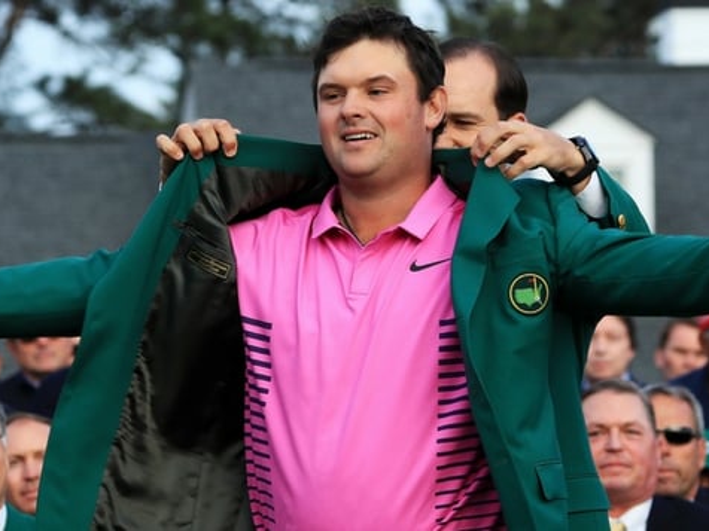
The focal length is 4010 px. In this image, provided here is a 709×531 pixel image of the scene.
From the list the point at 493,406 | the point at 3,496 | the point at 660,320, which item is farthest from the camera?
the point at 660,320

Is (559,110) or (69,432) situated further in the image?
(559,110)

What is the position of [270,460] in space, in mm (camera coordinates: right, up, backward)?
(-186, -431, -8848)

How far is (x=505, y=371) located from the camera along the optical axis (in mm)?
8433

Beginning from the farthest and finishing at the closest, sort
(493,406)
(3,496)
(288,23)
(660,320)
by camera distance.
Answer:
(288,23) > (660,320) > (3,496) > (493,406)

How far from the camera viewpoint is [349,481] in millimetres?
8481

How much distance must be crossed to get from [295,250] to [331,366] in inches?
19.7

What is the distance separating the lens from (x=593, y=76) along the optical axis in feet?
149

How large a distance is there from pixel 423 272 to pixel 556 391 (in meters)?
0.39

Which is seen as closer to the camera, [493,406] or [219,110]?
[493,406]

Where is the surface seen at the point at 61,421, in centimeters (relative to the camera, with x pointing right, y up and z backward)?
(-66, -35, -900)

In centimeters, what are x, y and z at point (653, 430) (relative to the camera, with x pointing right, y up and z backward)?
(106, -59, -1425)

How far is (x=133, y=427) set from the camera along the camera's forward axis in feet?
29.7

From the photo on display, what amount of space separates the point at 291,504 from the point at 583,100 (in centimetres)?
3352

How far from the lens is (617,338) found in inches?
736

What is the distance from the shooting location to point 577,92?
1757 inches

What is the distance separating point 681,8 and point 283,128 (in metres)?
8.15

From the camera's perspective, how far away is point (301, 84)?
44972mm

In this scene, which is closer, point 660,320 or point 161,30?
point 660,320

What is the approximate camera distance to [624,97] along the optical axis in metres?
45.4

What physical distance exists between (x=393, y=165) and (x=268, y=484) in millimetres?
765

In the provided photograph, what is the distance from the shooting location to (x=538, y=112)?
142ft

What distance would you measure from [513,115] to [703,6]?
38.8m
